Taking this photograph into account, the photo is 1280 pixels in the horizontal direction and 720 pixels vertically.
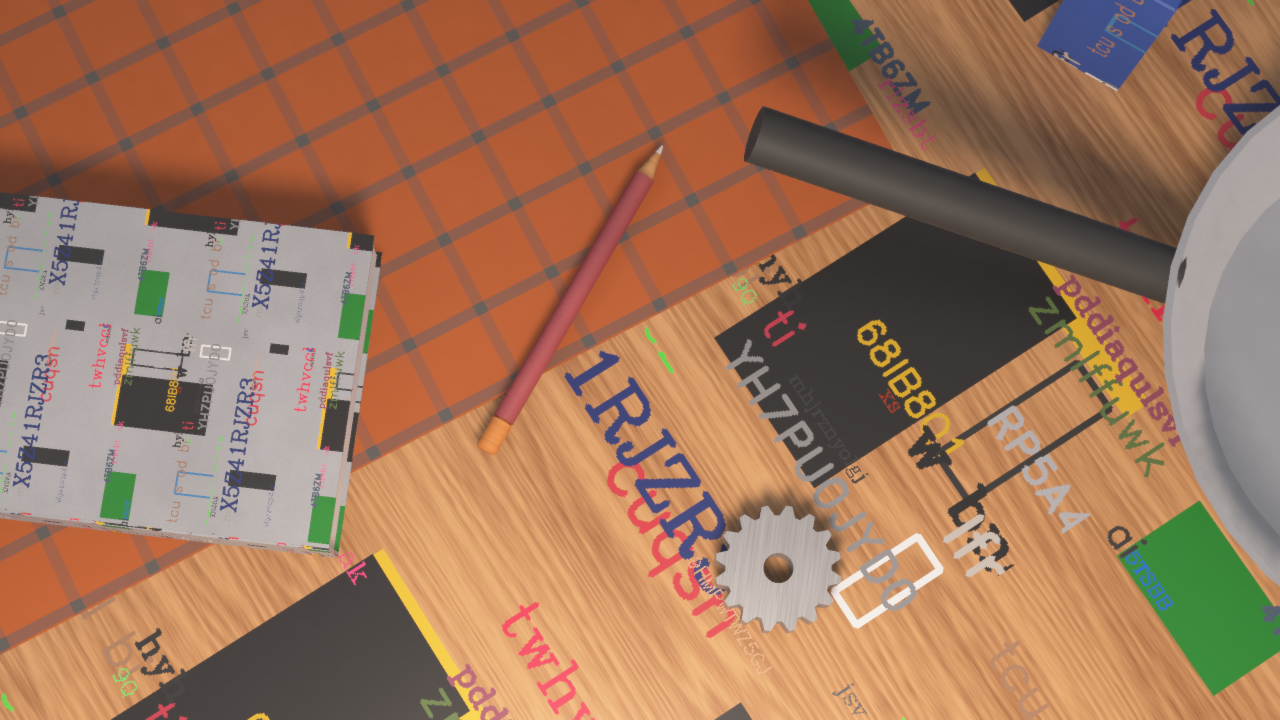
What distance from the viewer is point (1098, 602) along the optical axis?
2.617 ft

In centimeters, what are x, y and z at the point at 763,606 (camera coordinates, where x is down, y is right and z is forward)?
(9.4, 4.7, 78.1)

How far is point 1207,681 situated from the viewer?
2.599 feet

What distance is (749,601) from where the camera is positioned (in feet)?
2.56

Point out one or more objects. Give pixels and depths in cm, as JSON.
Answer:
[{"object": "pen", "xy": [568, 306], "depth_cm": 80.9}]

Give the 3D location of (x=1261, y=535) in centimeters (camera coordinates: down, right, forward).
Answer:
(6.7, 23.6, 77.9)

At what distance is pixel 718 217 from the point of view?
0.83m

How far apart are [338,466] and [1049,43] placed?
13.04 inches

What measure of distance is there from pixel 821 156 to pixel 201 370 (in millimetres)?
249

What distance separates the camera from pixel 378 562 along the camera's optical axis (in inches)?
31.43

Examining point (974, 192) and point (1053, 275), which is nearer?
point (974, 192)

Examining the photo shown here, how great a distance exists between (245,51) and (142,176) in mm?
66

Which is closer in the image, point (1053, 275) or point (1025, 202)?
point (1025, 202)

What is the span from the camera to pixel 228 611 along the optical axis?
2.605 ft

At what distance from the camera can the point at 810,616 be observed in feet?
2.56

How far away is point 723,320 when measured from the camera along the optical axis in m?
0.82

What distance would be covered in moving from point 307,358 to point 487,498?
89mm
